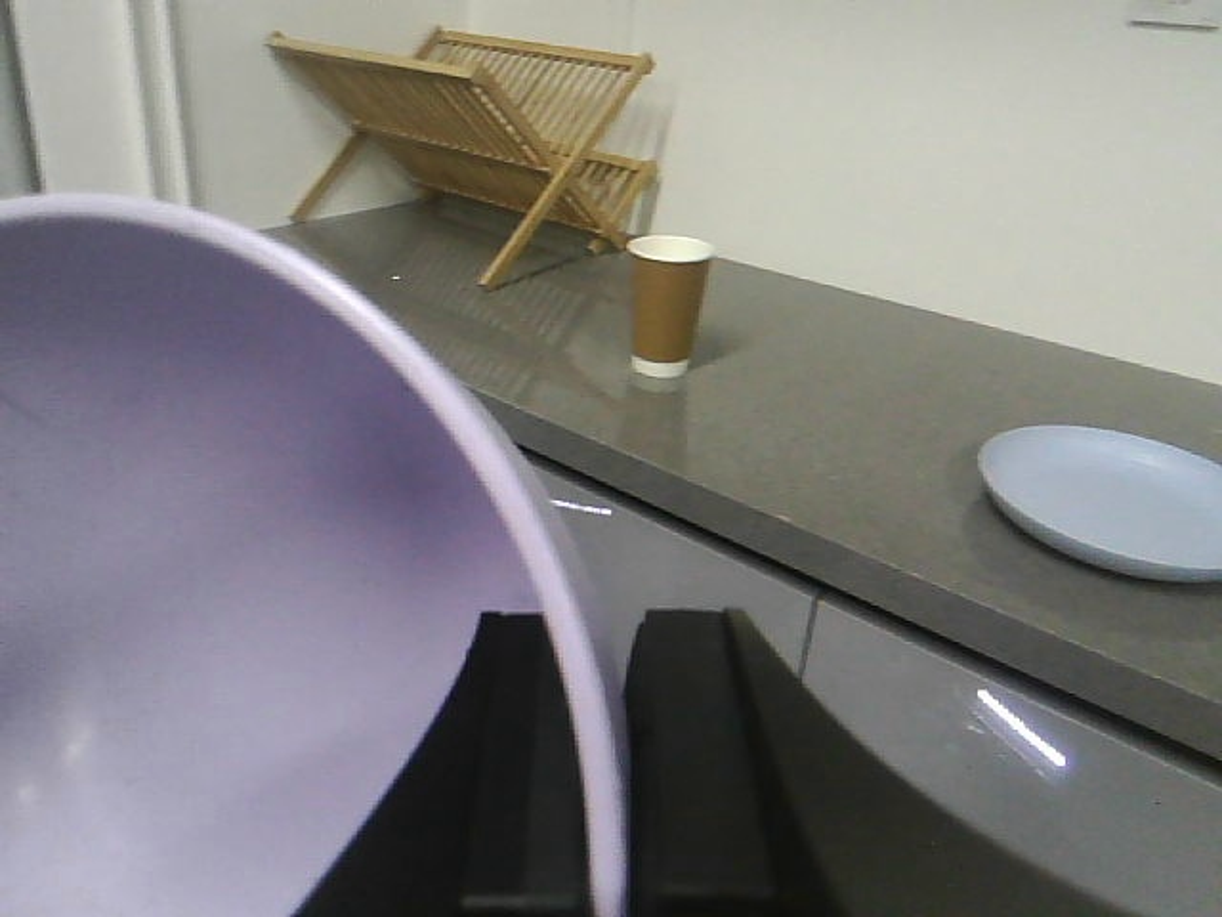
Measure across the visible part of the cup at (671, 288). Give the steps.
Real span ≈ 14.9 cm
Edges: (671, 235), (671, 377)
Span in the image = 377 - 235 = 142 px
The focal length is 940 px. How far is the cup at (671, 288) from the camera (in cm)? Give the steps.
Depth = focal length × real span / span in the image = 940 × 14.9 / 142 = 98.6 cm
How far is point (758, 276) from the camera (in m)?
1.348
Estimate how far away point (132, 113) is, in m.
1.227
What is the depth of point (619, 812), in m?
0.086
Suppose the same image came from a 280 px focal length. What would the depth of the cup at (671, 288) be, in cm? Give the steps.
Depth = focal length × real span / span in the image = 280 × 14.9 / 142 = 29.4 cm
